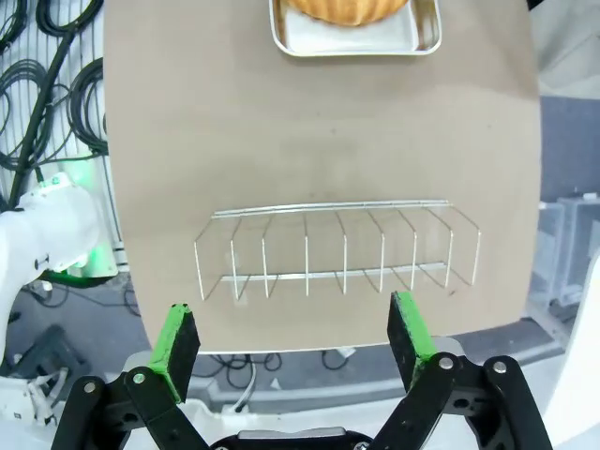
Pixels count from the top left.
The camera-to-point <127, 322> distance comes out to 1582 mm.
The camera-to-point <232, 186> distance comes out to 420 mm.
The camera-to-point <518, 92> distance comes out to 378 mm.
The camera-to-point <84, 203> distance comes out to 533 mm.
